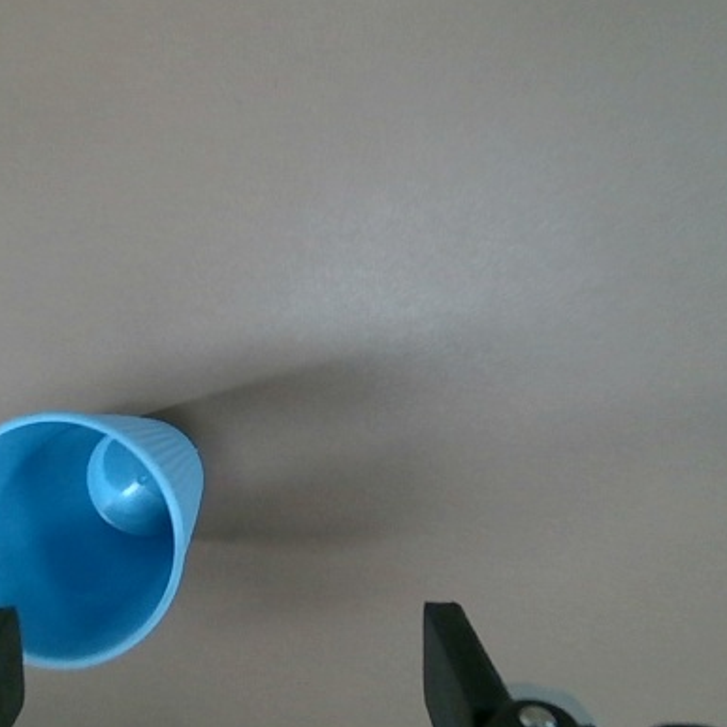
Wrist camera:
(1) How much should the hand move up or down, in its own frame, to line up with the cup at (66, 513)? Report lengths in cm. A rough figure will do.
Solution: 3 centimetres down
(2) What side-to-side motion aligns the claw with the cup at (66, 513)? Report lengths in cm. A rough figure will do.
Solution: 8 centimetres left
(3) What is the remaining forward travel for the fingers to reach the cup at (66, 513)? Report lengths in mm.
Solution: around 157 millimetres
